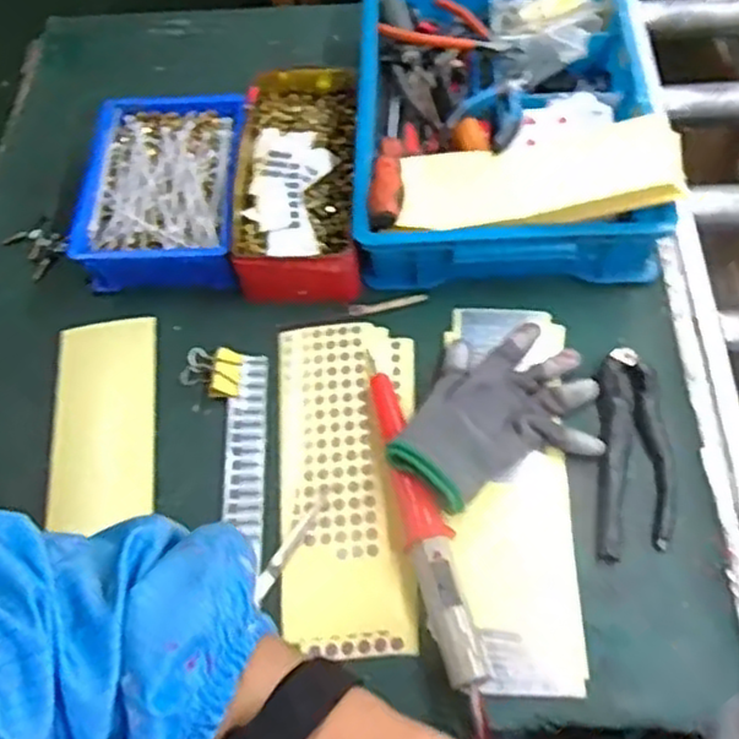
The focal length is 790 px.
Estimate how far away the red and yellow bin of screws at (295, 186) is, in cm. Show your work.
Opposite edges: (303, 67), (303, 304)
Physical span across the line of sight ≈ 23.4 cm
Span in pixels = 304 - 67 = 237 px
Depth = focal length × physical span / span in pixels = 790 × 23.4 / 237 = 78.0 cm
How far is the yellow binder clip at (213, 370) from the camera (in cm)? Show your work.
Opposite edges: (180, 374), (242, 374)
Physical span across the line of sight ≈ 5.4 cm
Span in pixels = 242 - 180 = 62 px
Depth = focal length × physical span / span in pixels = 790 × 5.4 / 62 = 68.8 cm
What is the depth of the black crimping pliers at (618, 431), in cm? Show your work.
Opposite edges: (619, 348), (619, 561)
Physical span across the line of sight ≈ 17.4 cm
Span in pixels = 561 - 348 = 213 px
Depth = focal length × physical span / span in pixels = 790 × 17.4 / 213 = 64.5 cm
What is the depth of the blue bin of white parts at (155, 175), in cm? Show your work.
Opposite edges: (154, 97), (154, 288)
Physical span across the line of sight ≈ 18.8 cm
Span in pixels = 288 - 97 = 191 px
Depth = focal length × physical span / span in pixels = 790 × 18.8 / 191 = 77.8 cm
